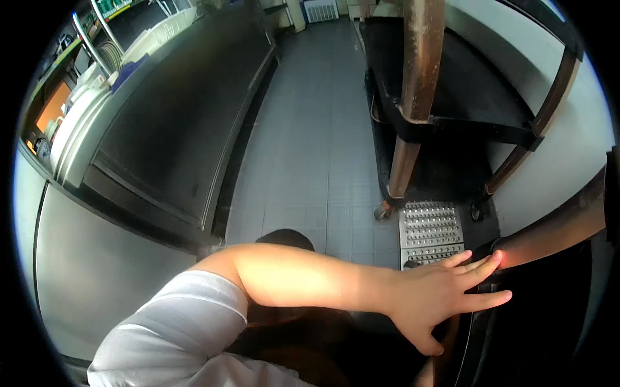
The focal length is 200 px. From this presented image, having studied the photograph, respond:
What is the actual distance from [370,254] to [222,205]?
0.777 meters

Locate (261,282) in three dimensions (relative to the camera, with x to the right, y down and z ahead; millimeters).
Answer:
(-70, 109, 220)

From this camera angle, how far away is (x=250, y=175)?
1019 mm

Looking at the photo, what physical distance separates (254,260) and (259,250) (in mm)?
17

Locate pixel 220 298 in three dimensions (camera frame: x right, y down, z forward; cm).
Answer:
(-10.6, 11.5, 17.6)

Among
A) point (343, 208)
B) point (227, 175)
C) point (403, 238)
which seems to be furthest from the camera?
point (227, 175)

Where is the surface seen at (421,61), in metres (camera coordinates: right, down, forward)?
(0.153, -0.197, 0.217)

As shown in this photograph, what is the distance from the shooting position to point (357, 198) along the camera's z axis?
33.63 inches

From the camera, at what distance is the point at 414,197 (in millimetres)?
785

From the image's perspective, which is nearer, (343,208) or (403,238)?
(403,238)

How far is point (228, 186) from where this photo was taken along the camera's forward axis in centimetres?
102.2

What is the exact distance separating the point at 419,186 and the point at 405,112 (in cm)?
51.7

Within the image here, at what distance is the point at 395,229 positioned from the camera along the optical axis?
2.512ft

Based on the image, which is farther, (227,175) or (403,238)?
(227,175)

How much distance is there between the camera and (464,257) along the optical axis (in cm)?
22.7

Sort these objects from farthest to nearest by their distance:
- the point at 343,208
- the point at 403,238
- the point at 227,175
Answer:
the point at 227,175
the point at 343,208
the point at 403,238

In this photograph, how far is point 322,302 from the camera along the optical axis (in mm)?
213

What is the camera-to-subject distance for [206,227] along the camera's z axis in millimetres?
737

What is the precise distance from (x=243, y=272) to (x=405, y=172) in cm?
46.5

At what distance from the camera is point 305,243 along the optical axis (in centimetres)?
38.9

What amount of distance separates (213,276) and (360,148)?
0.906 m

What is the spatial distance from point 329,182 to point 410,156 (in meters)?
0.499
